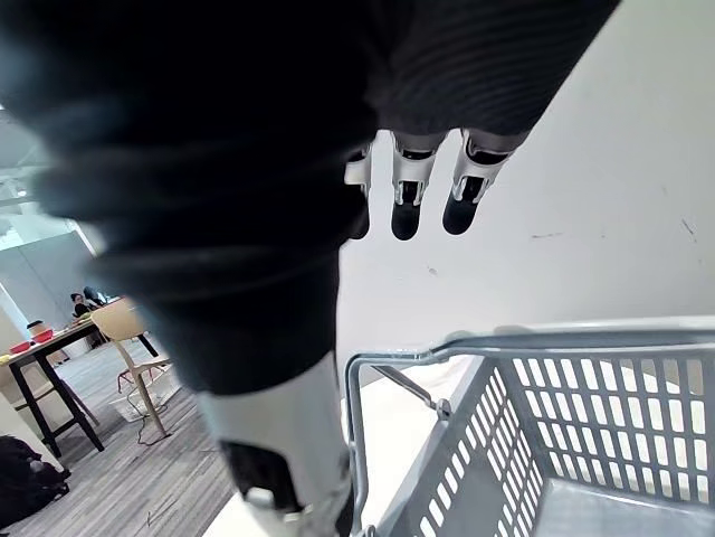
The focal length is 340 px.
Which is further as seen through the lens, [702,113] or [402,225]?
[702,113]

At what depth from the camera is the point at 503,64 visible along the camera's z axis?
2.51 inches

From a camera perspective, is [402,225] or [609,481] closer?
[402,225]

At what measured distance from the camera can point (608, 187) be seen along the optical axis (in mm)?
415

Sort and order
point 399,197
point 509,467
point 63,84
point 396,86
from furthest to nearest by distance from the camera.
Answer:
point 509,467, point 399,197, point 396,86, point 63,84

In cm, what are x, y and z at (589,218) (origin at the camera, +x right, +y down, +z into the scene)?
(31.2, -8.2, 43.6)

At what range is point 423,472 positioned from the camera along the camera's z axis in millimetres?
237

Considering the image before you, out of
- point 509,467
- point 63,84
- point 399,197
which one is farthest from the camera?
point 509,467

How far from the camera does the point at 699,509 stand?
0.903 ft

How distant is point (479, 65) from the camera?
64 millimetres

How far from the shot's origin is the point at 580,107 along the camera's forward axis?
39.8cm

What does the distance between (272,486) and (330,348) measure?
3.2cm

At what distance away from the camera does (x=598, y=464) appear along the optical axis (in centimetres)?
31.8

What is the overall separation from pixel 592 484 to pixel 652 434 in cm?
8.7

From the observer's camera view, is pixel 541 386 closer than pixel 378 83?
No

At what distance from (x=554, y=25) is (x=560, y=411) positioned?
343 millimetres

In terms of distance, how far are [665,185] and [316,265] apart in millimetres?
509

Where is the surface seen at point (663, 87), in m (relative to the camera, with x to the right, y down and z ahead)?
(0.340, -0.210, 0.357)

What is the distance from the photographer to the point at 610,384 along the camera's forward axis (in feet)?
0.965

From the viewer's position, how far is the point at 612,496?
1.033 feet

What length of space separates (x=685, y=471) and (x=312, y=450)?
376mm

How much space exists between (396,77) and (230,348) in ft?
0.197

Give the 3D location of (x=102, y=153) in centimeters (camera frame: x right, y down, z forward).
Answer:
(-3.4, -1.7, 4.6)
